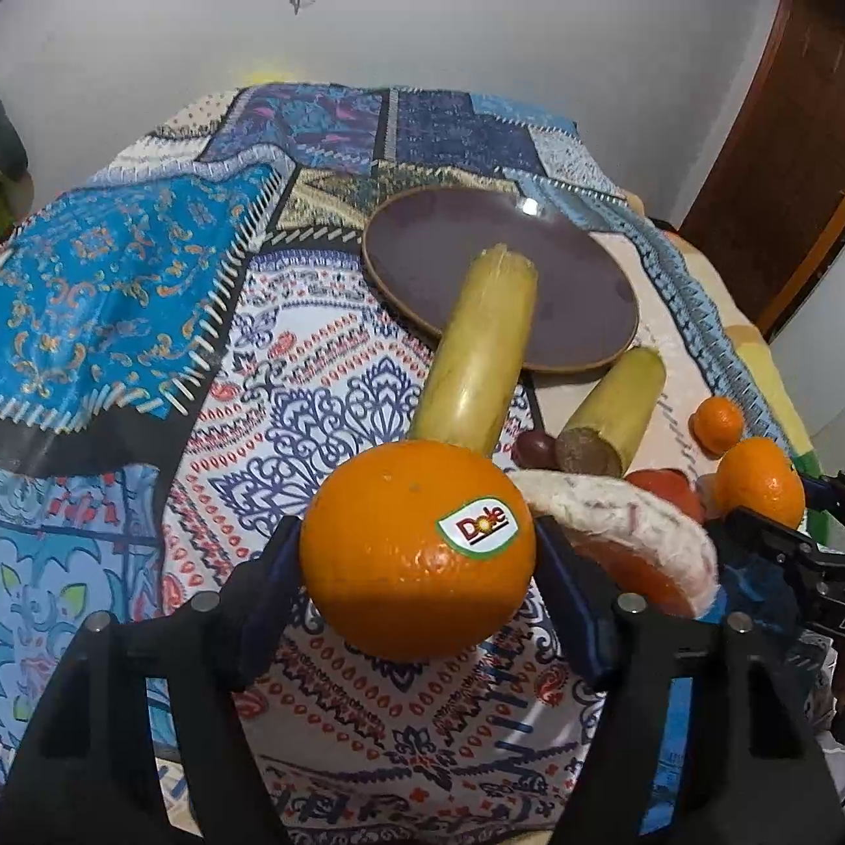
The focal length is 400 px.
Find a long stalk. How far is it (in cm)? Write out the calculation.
Location: (478, 355)
Edges: (442, 336), (523, 364)
Size in the image = √((523 - 442)² + (364 - 336)²) = 86 px
True size ≈ 3.6 cm
Distance from the camera = focal length × true size / size in the image = 400 × 3.6 / 86 = 16.7 cm
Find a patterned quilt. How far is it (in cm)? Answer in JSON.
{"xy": [95, 338], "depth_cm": 16.1}
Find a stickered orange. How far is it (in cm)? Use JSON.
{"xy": [416, 550], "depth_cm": 8.4}
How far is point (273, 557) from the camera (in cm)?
8.8
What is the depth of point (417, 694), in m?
0.112
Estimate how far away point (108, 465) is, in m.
0.129
